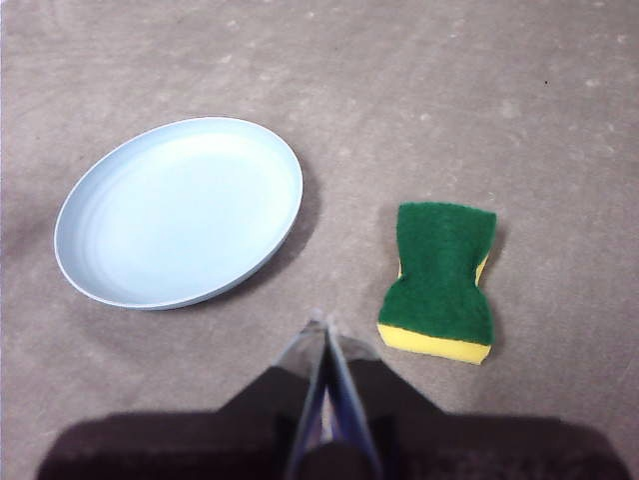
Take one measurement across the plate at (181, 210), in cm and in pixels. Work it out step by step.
Physical size ≈ 20.2 cm
Edge pixels: (56, 260), (300, 168)
Size in pixels = sqrt((300 - 56)^2 + (260 - 168)^2) = 261 px
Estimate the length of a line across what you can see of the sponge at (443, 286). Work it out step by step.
Physical size ≈ 10.3 cm
Edge pixels: (431, 355), (459, 205)
Size in pixels = sqrt((459 - 431)^2 + (355 - 205)^2) = 153 px
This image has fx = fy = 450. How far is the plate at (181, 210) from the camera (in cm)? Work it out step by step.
Distance from the camera = focal length * physical size / size in pixels = 450 * 20.2 / 261 = 34.8 cm
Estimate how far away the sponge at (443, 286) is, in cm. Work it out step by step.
Distance from the camera = focal length * physical size / size in pixels = 450 * 10.3 / 153 = 30.3 cm
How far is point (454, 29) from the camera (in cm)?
50.8
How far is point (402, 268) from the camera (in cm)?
30.3
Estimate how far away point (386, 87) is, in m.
0.461
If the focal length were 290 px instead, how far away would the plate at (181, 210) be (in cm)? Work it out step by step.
Distance from the camera = focal length * physical size / size in pixels = 290 * 20.2 / 261 = 22.4 cm
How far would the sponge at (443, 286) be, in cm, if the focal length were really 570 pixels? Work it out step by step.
Distance from the camera = focal length * physical size / size in pixels = 570 * 10.3 / 153 = 38.4 cm
